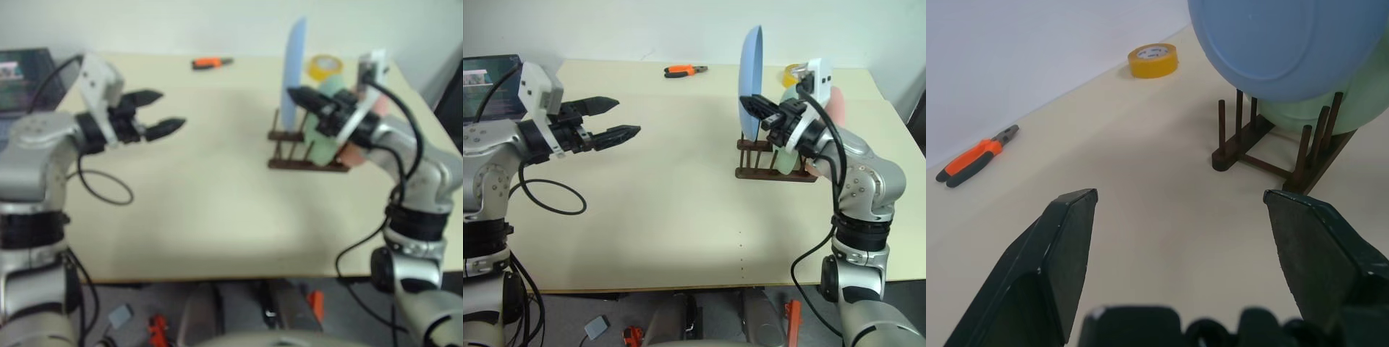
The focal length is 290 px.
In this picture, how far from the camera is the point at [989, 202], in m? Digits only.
0.375
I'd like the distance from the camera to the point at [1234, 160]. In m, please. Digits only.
0.353
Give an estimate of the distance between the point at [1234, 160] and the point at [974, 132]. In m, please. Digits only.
0.431
